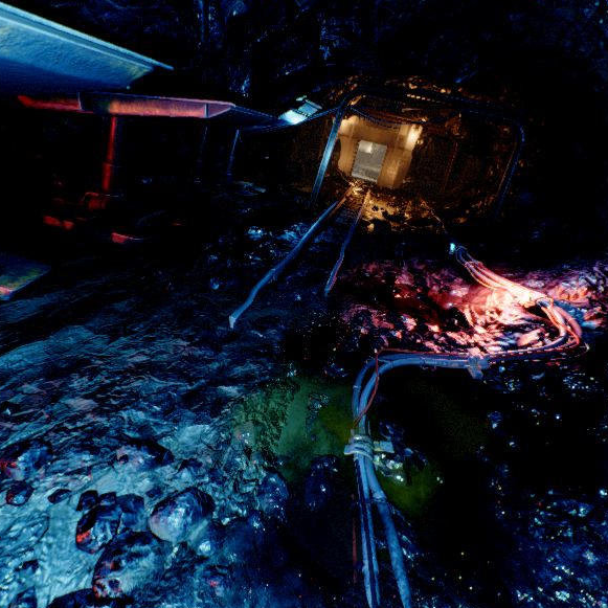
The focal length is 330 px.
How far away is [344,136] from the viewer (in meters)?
20.9

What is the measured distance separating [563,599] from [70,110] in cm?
646

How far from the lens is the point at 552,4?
502 centimetres

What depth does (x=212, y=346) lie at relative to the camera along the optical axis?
130 inches

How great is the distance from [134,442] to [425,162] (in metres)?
21.8

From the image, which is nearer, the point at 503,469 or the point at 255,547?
the point at 255,547

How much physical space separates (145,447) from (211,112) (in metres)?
3.60

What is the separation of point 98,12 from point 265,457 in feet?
10.9

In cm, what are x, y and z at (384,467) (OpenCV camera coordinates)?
(62, 127, 259)

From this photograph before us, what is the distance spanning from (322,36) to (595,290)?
231 inches

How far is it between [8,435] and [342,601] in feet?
7.27

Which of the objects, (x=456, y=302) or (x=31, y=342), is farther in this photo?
(x=456, y=302)

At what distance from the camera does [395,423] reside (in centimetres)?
305

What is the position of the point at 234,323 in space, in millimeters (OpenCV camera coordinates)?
(-777, 227, 3731)

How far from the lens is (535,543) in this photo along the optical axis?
214cm

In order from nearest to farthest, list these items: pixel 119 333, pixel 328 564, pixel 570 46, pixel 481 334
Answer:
pixel 328 564
pixel 119 333
pixel 481 334
pixel 570 46

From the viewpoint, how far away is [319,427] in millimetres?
2809

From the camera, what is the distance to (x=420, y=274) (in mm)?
6717

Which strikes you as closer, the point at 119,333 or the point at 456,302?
the point at 119,333

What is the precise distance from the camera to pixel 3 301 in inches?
124

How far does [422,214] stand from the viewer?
13393 millimetres

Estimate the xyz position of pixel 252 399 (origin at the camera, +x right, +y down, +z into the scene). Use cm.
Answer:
(-44, 82, 284)

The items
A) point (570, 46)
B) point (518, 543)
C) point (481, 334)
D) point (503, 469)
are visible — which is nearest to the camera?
point (518, 543)
